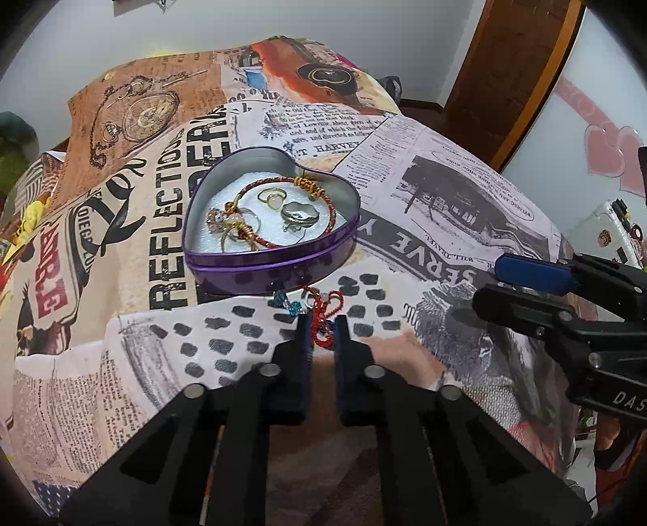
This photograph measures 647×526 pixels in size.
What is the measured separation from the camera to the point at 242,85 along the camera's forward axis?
1.214 feet

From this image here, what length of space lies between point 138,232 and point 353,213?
0.469 feet

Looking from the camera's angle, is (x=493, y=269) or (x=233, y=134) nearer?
(x=493, y=269)

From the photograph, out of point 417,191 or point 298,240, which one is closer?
point 298,240

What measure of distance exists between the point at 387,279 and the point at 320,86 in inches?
21.16

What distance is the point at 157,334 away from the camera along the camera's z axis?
0.335 ft

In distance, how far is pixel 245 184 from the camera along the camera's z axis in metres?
0.150

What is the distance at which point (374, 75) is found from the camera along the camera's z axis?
133.7 centimetres

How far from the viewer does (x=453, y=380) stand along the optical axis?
98mm

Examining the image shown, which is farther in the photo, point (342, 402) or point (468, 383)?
point (468, 383)

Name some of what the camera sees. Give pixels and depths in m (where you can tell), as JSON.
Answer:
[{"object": "silver pendant", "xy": [300, 214], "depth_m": 0.138}, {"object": "gold ring", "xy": [271, 198]}, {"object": "purple heart-shaped tin", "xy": [259, 270], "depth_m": 0.114}]

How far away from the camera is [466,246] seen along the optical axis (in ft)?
0.547

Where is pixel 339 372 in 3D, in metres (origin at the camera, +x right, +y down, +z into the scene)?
(0.006, 0.041, 0.084)

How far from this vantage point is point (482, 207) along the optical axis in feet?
0.628

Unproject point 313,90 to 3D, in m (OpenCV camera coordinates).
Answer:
(-0.023, -0.386, 0.470)

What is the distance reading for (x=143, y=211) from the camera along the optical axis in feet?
0.494

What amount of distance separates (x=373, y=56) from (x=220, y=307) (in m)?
1.758

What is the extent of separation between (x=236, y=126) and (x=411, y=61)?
1.826 meters
